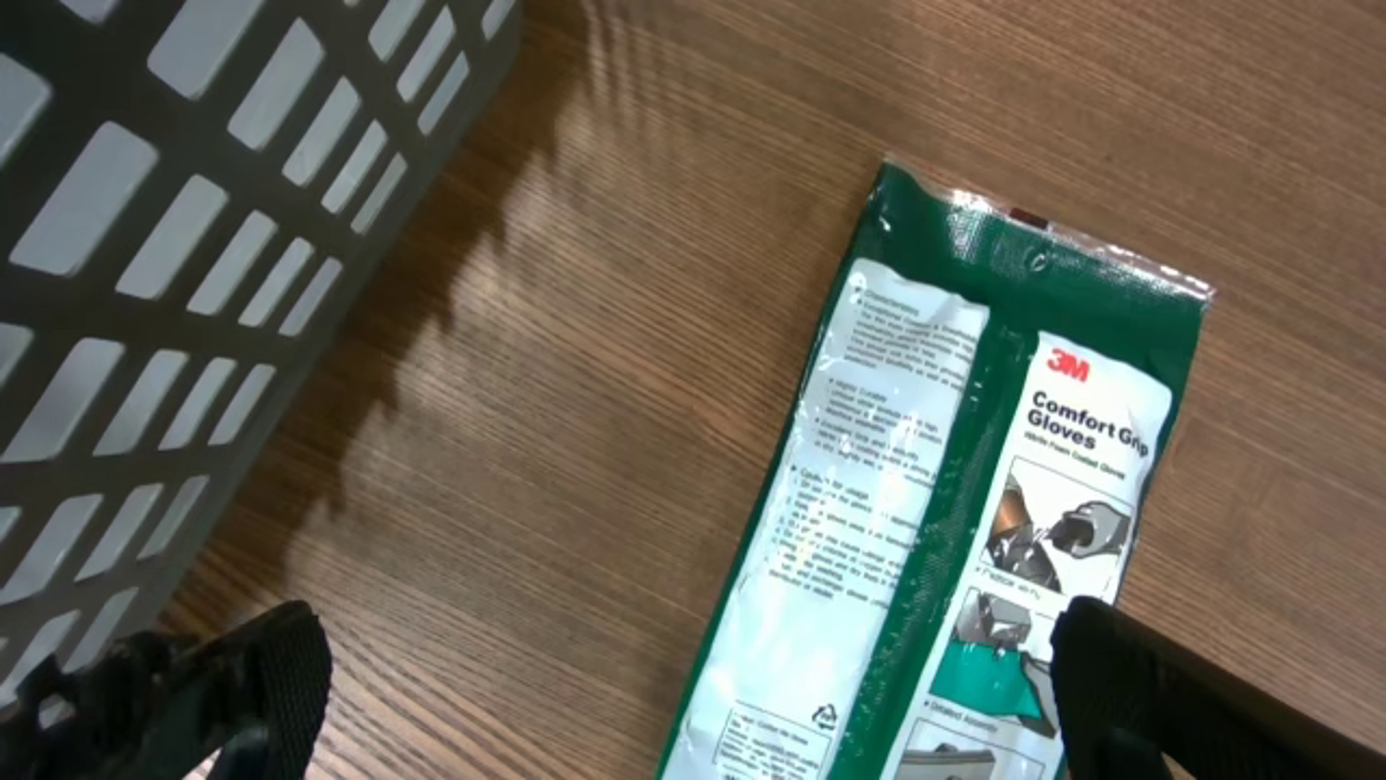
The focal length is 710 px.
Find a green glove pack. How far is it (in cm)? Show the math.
Pixel: (979, 425)
Opposite edges: (770, 468), (1116, 594)
Apparent size = sqrt((1116 - 770)^2 + (594 - 468)^2) = 368 px
Actual size ≈ 12.9 cm
Depth = focal length * actual size / apparent size = 710 * 12.9 / 368 = 24.9 cm
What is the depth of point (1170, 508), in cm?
26.1
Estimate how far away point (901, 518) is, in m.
0.24
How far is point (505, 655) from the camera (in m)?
0.25
